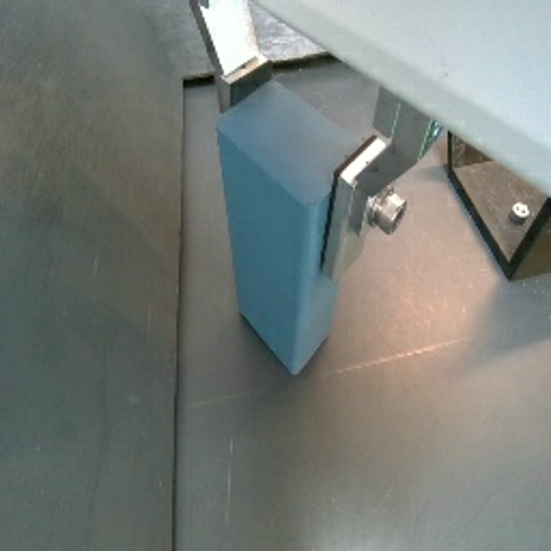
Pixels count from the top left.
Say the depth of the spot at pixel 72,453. Close to 13.0 cm.
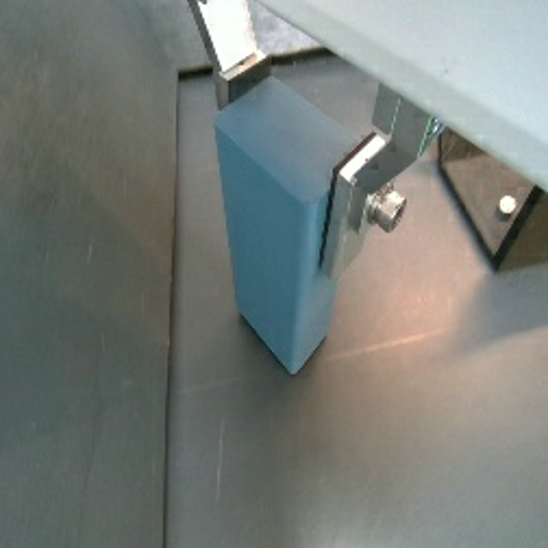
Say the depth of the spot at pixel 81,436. Close to 13.8 cm.
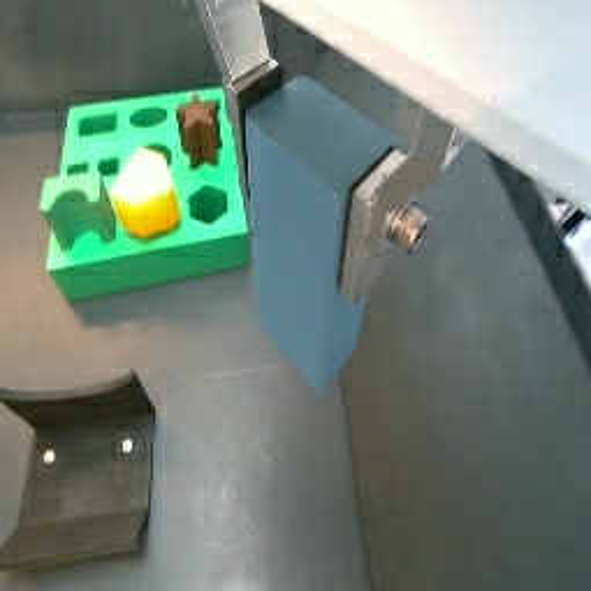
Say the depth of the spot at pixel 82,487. Close to 34.5 cm.
